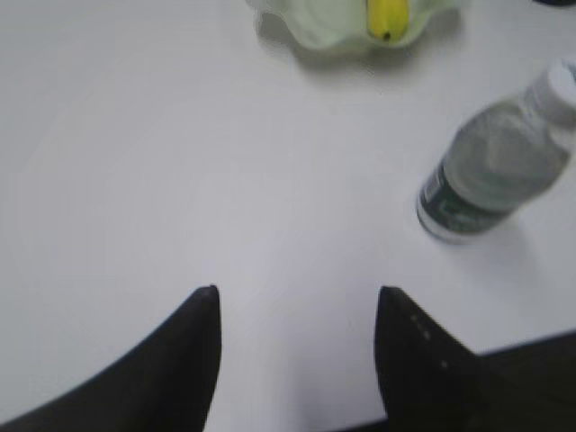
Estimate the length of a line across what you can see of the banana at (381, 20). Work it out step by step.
Physical size ≈ 3.4 cm
Endpoints: (367, 20), (409, 20)
Apparent size = 409 − 367 = 42 px
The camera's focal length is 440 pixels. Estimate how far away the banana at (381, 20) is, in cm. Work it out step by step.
Depth = focal length × physical size ÷ apparent size = 440 × 3.4 ÷ 42 = 35.6 cm
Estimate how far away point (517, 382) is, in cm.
29.7
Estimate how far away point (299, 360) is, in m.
0.304
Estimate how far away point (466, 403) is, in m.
0.068
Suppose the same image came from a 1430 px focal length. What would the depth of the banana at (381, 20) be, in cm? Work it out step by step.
Depth = focal length × physical size ÷ apparent size = 1430 × 3.4 ÷ 42 = 115.8 cm
